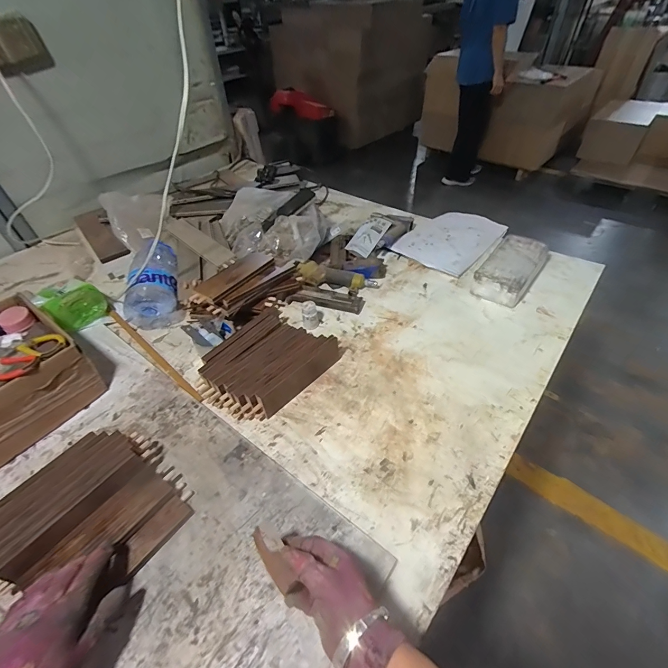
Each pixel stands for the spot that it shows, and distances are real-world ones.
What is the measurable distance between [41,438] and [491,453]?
0.769m

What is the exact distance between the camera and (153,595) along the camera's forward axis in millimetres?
443

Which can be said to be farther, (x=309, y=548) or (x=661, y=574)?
(x=661, y=574)

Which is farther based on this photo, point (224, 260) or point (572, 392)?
point (572, 392)

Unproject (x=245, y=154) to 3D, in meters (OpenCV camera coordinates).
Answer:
(-0.395, -0.803, 1.567)

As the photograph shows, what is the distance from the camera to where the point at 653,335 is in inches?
77.48

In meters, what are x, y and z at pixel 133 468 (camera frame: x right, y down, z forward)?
(-0.297, 0.199, 0.521)

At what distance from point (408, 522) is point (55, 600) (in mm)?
415

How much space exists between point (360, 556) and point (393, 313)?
1.656 ft

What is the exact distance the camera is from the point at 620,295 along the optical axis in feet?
7.149

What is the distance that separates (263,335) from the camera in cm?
70.0

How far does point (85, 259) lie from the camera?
1.066 m

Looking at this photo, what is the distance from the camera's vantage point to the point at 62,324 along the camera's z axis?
0.836 meters

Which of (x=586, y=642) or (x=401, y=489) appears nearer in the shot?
(x=401, y=489)

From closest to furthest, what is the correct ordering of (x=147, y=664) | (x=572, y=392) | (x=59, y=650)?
(x=59, y=650) → (x=147, y=664) → (x=572, y=392)

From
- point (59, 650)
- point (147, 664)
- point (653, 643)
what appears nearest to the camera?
point (59, 650)

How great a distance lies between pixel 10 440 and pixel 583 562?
160.7cm

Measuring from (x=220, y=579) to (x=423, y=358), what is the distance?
493 millimetres

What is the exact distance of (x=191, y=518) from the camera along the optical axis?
0.506 meters

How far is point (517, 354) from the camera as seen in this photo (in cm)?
69.1

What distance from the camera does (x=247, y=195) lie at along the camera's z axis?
3.221 feet

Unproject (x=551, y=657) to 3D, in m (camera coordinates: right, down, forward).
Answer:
(0.653, 0.970, 1.053)

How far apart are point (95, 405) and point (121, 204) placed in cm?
55.2
